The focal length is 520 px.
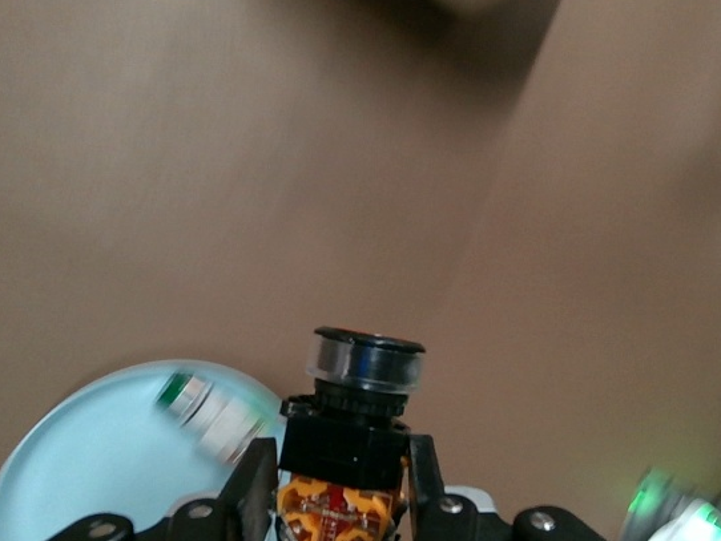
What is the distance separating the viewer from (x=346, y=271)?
1.265 feet

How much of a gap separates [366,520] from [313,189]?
0.266 meters

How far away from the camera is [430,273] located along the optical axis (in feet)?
1.352

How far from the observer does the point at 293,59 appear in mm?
367

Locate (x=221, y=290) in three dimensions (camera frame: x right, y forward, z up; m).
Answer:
(-0.094, 0.352, -0.013)

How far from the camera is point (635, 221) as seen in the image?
49.6 cm

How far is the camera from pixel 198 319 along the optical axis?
0.346m

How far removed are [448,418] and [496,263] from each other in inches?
5.31

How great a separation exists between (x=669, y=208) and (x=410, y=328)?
0.317 metres

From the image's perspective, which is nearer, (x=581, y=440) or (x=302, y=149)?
(x=302, y=149)

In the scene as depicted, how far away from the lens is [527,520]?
0.350ft

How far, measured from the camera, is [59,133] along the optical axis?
31.4cm

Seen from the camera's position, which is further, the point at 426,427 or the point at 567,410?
the point at 567,410

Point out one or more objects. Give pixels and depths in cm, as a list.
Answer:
- orange switch [345, 457]: 14.7 cm

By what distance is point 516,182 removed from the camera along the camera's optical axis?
44.2 centimetres

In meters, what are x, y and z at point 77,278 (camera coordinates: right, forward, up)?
(-0.173, 0.319, -0.005)

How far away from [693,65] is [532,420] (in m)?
0.405

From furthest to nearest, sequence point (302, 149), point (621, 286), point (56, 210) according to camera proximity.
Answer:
point (621, 286) → point (302, 149) → point (56, 210)
